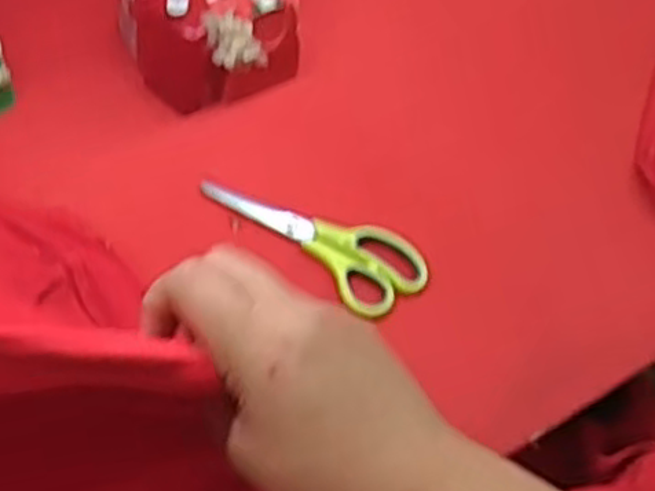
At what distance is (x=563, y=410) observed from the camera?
2.281 feet

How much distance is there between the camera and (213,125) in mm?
795

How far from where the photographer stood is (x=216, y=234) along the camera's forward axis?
721 mm

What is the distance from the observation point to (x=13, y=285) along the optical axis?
1.881ft

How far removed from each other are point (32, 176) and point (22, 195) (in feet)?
0.08

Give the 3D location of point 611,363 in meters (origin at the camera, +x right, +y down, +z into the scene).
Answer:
(0.194, 0.087, 0.716)

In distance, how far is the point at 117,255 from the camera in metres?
0.70

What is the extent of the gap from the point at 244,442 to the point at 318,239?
379 millimetres

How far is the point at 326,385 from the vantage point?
0.35 m

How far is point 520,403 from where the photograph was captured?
705 mm

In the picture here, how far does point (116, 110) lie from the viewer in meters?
0.78

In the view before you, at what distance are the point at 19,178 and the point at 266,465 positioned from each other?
0.46 metres

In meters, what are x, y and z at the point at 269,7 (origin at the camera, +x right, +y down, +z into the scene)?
(-0.052, -0.195, 0.744)

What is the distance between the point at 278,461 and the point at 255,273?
78 millimetres

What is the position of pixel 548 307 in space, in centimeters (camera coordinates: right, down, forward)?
(16.3, 4.9, 76.5)

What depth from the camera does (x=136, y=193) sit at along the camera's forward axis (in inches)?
28.99
